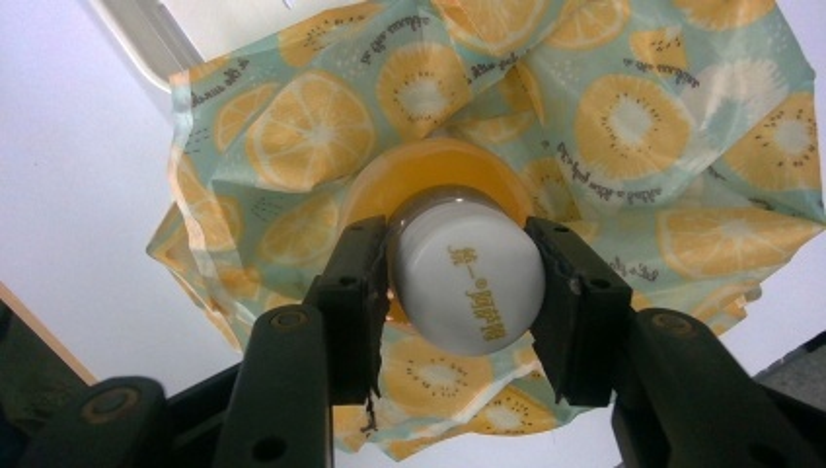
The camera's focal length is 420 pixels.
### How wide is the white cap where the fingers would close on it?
For the white cap, the width is 31 millimeters.

